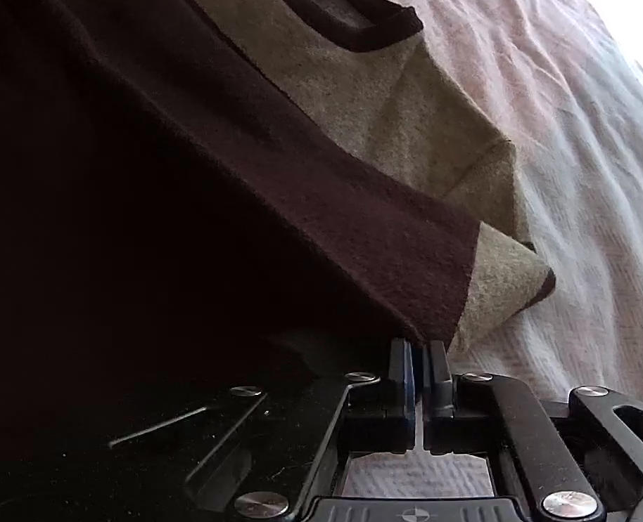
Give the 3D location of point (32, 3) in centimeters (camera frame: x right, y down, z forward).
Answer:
(-10.2, -8.3, 14.2)

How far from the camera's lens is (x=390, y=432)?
90mm

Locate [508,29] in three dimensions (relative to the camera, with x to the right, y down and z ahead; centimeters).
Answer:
(15.6, -20.1, 40.0)

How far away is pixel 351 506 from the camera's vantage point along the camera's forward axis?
2.31 inches

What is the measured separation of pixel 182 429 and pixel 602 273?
0.277 m

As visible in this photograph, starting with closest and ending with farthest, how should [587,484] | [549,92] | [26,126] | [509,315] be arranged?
[587,484] < [26,126] < [509,315] < [549,92]

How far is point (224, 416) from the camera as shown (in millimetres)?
83

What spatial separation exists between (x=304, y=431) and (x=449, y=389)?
0.038m

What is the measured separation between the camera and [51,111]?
140 mm

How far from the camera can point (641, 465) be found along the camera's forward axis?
0.190 feet

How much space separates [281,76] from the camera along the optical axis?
10.14 inches

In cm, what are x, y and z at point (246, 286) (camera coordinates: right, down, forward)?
(-2.2, 0.8, 15.0)

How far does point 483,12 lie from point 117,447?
43.7cm

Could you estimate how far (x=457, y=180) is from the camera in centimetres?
25.9

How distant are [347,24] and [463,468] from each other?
0.821 feet

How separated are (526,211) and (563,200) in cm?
4.4

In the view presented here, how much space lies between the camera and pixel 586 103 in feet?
1.274

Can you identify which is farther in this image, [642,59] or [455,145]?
[642,59]

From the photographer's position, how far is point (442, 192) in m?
0.256

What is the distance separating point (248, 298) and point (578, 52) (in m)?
0.451

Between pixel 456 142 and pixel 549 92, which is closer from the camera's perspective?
pixel 456 142

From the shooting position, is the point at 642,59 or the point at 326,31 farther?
the point at 642,59

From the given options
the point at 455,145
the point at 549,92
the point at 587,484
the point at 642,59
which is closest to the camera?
the point at 587,484
